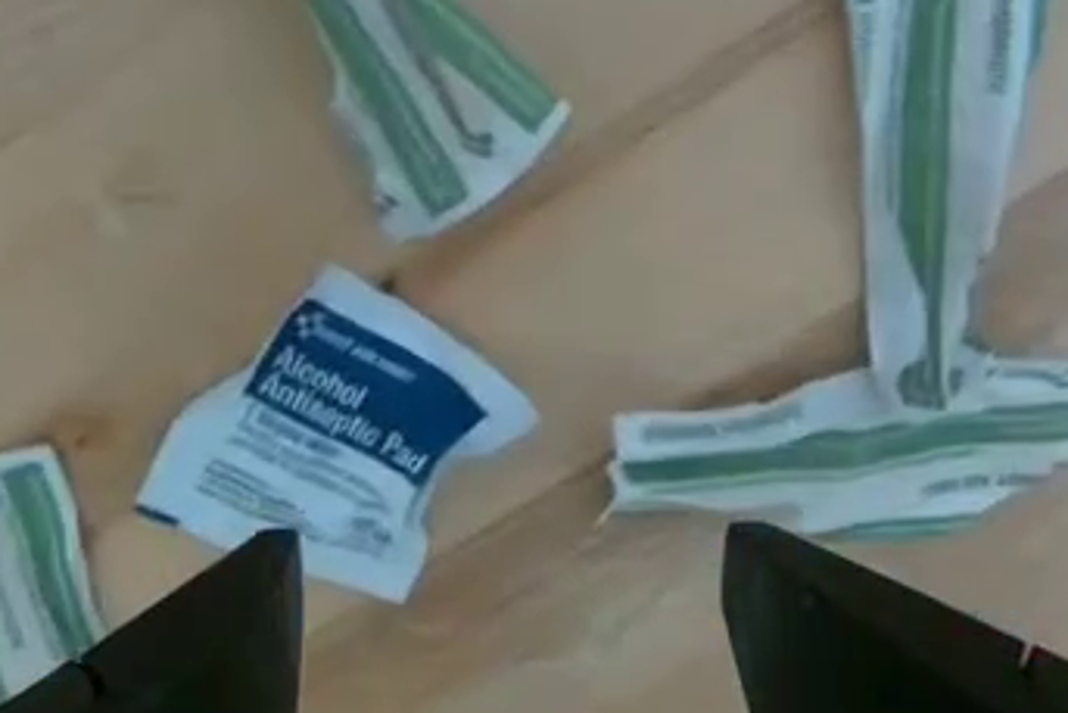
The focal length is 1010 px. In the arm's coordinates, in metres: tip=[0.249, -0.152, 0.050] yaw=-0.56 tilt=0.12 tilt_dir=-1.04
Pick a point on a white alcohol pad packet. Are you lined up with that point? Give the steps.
White alcohol pad packet: pixel (337, 431)
Where the gripper would land: (440, 368)
Offset right in the image ≈ -0.016 m
Offset up in the image ≈ -0.010 m
Image right, in the arm's axes = (cos(yaw), sin(yaw)) = (cos(-0.56), sin(-0.56)) = (0.847, -0.531)
Image up, in the arm's axes = (-sin(yaw), cos(yaw)) = (0.531, 0.847)
Move = offset right × image right + offset up × image up = -0.016 × (0.847, -0.531) + (-0.010) × (0.531, 0.847) = (-0.019, 0.000) m
Goal = tip + move = (0.249, -0.152) + (-0.019, 0.000) = (0.230, -0.152) m
Distance to move = √((-0.019)² + 0.000²) = 0.019 m
Lined up (within 0.02 m)? 0.019 < 0.02, so yes
